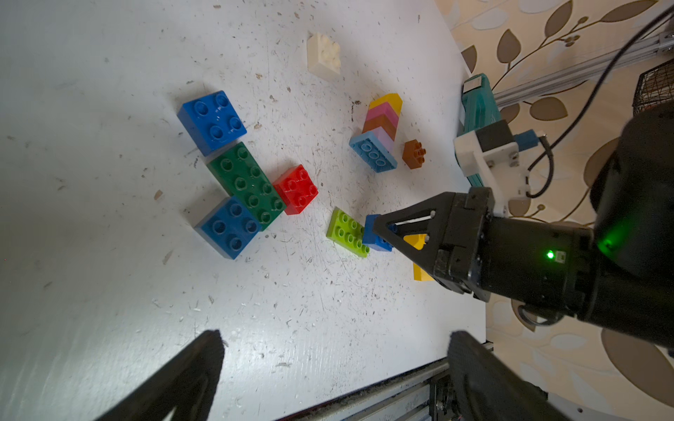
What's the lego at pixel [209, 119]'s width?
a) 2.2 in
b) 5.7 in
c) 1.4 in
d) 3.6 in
c
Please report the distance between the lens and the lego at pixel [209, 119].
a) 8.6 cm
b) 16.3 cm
b
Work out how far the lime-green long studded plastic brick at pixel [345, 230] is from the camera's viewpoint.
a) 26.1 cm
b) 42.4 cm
a
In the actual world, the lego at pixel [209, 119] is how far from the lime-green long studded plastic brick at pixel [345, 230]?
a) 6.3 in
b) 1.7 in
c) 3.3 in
a
